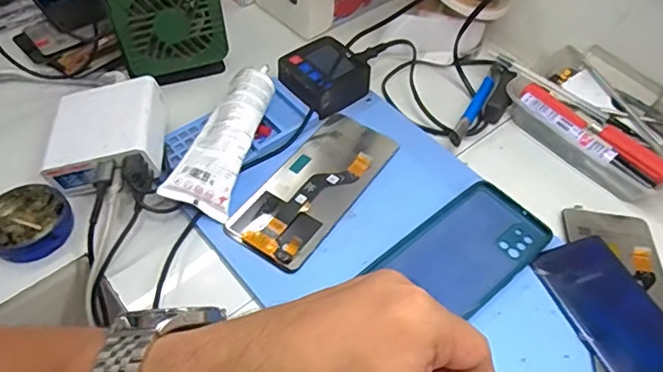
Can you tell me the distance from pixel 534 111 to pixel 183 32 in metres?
0.332

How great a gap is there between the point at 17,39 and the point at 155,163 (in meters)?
0.273

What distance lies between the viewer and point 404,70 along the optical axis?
548 millimetres

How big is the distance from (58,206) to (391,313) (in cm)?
32.8

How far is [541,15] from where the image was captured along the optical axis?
22.98 inches

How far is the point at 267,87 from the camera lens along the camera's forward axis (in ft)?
1.543

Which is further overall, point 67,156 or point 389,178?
point 389,178

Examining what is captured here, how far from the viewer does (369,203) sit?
0.443m

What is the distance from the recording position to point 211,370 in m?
0.200

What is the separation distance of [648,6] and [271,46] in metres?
0.369

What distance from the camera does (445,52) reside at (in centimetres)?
56.1

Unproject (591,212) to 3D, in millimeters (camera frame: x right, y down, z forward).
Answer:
(222, 22, 458)

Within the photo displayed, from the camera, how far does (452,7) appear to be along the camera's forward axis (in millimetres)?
543

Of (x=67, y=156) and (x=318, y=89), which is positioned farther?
(x=318, y=89)

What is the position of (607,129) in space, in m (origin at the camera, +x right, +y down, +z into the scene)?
(0.253, -0.052, 0.492)

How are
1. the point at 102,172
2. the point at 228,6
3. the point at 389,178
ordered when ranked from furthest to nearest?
the point at 228,6 → the point at 389,178 → the point at 102,172

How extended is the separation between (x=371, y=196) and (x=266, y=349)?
25.8cm

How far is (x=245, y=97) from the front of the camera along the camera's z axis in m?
0.455

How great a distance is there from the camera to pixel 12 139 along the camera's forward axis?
47.6 cm

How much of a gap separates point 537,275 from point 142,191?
1.019ft

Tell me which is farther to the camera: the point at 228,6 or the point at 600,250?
the point at 228,6

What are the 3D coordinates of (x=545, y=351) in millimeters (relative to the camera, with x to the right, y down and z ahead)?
(152, 118, 379)

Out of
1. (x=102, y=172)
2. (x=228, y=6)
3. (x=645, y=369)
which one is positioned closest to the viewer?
(x=645, y=369)
